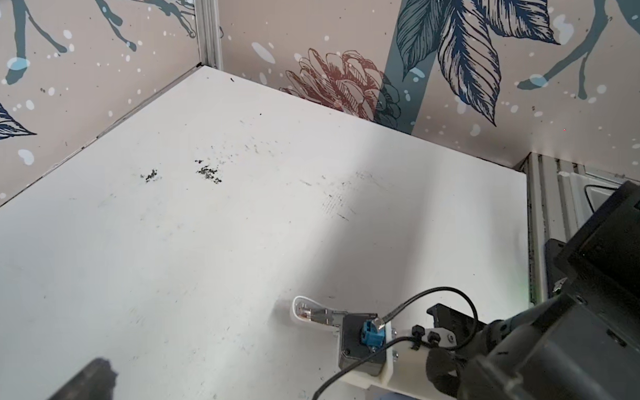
**closest to cam between the surface at column 129, row 317 and the surface at column 494, row 8?**
surface at column 129, row 317

**how about the surface at column 41, row 139, is it farther than 1000 millimeters from the camera**
no

**Distance of the surface at column 494, row 8 relative to the surface at column 129, row 317, in mm? A rough figure will do. Just the number.**
665

**Find out if the surface at column 103, row 260 is farther than 340 millimeters from the camera**
yes

**Kindly provide the distance between the surface at column 41, row 139 and the surface at column 574, row 173. Give it in mm. A rough figure will do. Just the number.**
918

**Between the surface at column 213, row 69 and the surface at column 574, row 173, what's closest to the camera?**
surface at column 574, row 173

